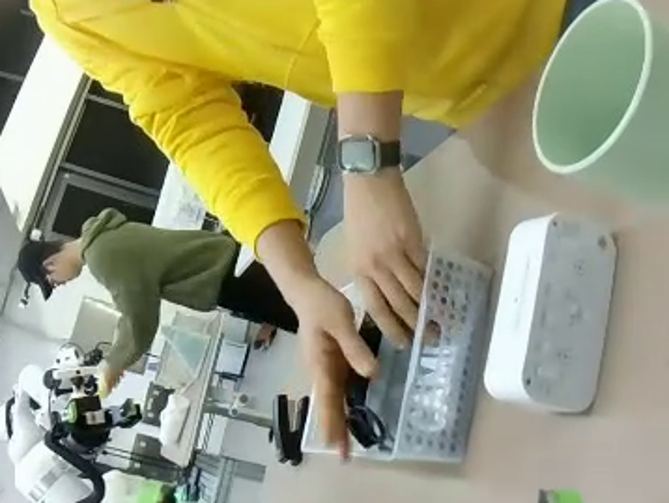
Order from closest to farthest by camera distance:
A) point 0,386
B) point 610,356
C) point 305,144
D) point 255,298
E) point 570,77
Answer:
point 570,77 → point 610,356 → point 305,144 → point 255,298 → point 0,386

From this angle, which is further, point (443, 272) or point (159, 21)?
point (159, 21)

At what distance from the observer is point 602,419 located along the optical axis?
431mm

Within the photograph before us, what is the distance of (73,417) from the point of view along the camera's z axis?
1.035 metres

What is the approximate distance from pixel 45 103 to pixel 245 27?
6.340 m

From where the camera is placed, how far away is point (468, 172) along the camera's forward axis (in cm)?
77.5

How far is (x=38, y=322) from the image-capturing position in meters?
6.089

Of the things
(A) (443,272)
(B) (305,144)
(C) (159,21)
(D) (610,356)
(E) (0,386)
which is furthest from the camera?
(E) (0,386)

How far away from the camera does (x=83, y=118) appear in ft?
22.623

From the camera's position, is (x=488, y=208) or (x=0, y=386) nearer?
(x=488, y=208)

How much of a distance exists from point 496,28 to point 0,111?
6.284m

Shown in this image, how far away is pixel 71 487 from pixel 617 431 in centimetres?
96.9

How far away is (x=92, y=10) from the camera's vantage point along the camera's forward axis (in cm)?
76.2

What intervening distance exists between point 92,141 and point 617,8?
723.3cm

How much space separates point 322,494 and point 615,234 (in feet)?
1.977

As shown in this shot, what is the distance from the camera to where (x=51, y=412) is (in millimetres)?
1033

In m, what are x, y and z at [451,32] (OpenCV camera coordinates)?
(0.133, -0.250, 0.736)

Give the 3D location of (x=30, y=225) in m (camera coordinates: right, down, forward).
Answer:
(-3.040, -0.293, 6.308)

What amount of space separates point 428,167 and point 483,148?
154 mm

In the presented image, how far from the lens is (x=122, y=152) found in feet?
22.815

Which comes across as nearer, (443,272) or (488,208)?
(443,272)

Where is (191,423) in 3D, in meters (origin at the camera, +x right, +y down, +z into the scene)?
(-0.546, 0.654, 2.480)

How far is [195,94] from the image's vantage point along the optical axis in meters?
0.851
